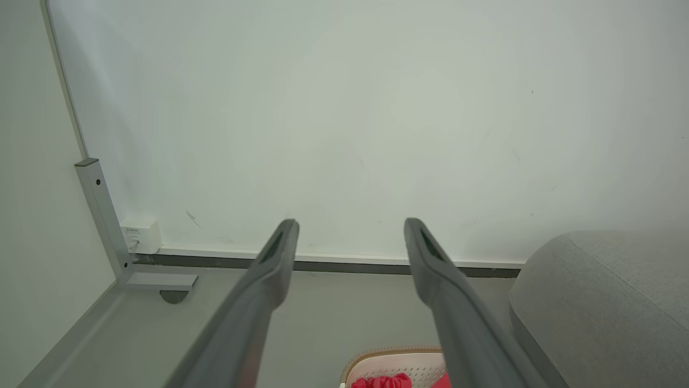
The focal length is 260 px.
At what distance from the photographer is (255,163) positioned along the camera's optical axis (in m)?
0.682

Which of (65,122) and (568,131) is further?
(568,131)

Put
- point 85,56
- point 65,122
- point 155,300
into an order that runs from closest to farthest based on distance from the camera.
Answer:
1. point 65,122
2. point 85,56
3. point 155,300

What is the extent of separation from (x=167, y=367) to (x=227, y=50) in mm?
692

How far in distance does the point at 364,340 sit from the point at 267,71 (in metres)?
0.681

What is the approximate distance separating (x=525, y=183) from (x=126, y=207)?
1.138 meters

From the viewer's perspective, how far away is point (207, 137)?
0.646m

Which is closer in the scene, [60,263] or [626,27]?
[60,263]

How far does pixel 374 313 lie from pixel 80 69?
3.062 feet

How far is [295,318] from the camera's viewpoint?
2.255ft

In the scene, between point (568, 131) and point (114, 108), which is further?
point (568, 131)

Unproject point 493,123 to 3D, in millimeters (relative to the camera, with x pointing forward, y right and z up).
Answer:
(670, 383, 214)

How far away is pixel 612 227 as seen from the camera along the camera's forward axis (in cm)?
84.6

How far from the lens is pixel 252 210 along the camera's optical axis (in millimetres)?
744

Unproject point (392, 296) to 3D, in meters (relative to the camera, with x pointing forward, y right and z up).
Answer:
(0.788, 0.140, -0.270)

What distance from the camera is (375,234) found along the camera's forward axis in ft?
2.638

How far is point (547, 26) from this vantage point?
1.878ft

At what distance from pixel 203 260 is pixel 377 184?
0.572 m

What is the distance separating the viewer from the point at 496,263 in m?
0.876

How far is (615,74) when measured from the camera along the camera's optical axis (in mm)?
624

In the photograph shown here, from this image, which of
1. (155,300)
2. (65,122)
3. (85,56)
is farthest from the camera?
(155,300)

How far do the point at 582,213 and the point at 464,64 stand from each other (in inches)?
24.80

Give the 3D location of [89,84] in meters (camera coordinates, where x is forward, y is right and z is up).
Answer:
(0.575, -0.596, 0.283)
